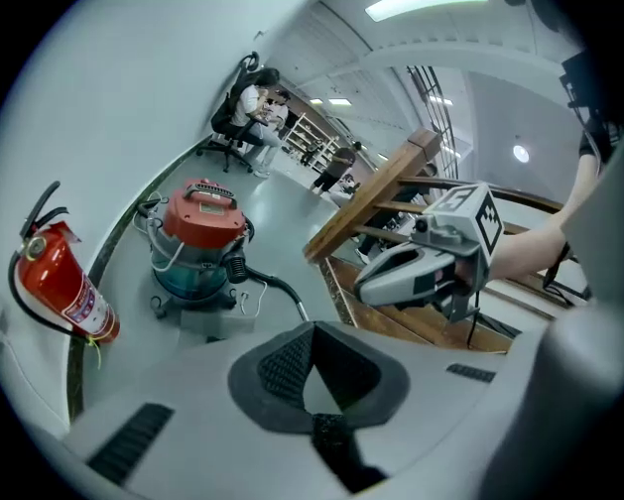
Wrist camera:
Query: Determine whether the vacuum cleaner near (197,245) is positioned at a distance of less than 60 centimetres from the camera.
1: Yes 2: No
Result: 1
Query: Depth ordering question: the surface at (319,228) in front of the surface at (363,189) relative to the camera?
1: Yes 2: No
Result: 2
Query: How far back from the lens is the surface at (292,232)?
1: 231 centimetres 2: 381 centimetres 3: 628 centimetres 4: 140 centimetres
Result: 4
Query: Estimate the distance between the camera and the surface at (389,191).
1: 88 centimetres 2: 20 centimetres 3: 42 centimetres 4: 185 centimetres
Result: 1
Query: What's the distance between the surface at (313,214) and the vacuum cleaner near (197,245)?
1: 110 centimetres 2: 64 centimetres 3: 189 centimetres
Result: 3
